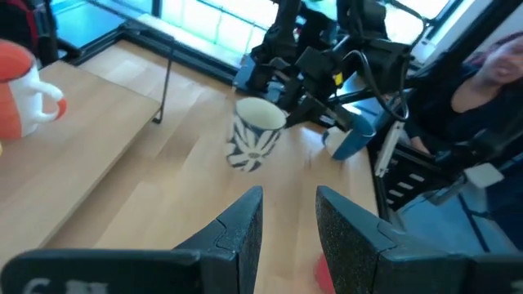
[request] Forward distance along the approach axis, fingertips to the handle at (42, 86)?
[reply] About 22.8 cm, forward only.
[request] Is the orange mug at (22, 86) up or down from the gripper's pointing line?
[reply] The gripper should go up.
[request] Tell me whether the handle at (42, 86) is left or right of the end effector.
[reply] left
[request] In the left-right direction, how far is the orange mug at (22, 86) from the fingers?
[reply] Close to 29.1 cm left.
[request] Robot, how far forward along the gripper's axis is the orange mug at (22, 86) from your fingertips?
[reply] Approximately 21.3 cm.
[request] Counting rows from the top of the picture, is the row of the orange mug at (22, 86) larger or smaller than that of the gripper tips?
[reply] The row number is smaller for the orange mug at (22, 86).
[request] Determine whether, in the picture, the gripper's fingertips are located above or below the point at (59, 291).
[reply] The gripper's fingertips appear above the point at (59, 291) in the picture.
